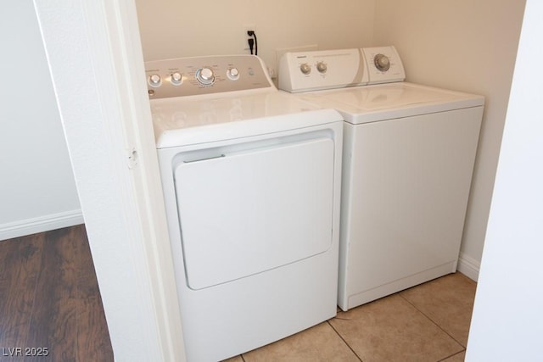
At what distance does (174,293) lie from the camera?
4.23 ft

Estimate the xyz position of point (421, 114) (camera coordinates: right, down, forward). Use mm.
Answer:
(577, -258, 1512)

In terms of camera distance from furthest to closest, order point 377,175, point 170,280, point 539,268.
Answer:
1. point 377,175
2. point 170,280
3. point 539,268

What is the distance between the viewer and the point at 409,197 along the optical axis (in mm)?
1645

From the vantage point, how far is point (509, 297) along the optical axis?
547 mm

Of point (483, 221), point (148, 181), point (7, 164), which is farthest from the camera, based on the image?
point (7, 164)

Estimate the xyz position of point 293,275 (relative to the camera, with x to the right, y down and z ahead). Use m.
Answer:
(0.09, 0.36, 1.51)

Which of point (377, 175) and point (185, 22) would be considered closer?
point (377, 175)

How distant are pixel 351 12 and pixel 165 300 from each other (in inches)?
71.3

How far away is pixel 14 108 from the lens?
215 centimetres

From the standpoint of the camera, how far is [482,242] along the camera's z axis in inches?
73.3

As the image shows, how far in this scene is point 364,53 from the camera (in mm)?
1981

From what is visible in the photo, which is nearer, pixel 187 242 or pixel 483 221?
pixel 187 242

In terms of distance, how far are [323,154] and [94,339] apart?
119 cm

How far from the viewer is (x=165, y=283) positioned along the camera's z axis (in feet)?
3.86

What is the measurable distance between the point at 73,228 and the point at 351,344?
5.94 feet

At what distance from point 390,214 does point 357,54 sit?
2.77 ft

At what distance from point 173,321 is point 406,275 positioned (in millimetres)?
1090

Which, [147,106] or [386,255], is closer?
[147,106]

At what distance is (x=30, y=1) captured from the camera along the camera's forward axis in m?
2.03

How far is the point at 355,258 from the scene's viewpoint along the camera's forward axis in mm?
1618

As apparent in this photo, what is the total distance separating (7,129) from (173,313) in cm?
161

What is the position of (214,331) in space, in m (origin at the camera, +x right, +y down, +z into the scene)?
(-0.21, 0.55, 1.43)
